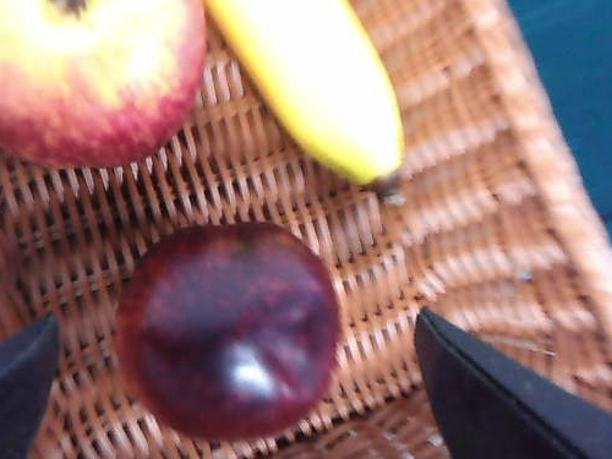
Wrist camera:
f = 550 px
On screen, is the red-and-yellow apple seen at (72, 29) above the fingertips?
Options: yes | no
yes
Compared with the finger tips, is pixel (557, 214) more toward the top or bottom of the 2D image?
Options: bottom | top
top
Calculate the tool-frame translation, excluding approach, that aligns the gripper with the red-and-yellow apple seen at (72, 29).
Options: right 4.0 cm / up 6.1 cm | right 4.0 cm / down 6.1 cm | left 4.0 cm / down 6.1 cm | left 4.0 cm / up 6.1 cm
left 4.0 cm / up 6.1 cm
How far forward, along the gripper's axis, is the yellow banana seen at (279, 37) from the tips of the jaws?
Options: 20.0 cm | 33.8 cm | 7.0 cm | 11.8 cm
7.0 cm
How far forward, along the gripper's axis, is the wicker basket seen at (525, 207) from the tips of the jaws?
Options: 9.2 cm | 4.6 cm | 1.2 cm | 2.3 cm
4.6 cm
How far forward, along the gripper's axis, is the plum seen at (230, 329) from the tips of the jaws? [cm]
0.6 cm
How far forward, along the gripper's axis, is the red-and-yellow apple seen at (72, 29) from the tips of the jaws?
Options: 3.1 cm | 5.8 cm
3.1 cm
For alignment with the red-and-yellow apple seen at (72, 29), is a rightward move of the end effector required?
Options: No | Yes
No
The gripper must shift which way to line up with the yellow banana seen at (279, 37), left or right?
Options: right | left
right
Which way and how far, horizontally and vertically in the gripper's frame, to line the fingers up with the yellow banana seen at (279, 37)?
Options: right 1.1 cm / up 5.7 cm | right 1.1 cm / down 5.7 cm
right 1.1 cm / up 5.7 cm
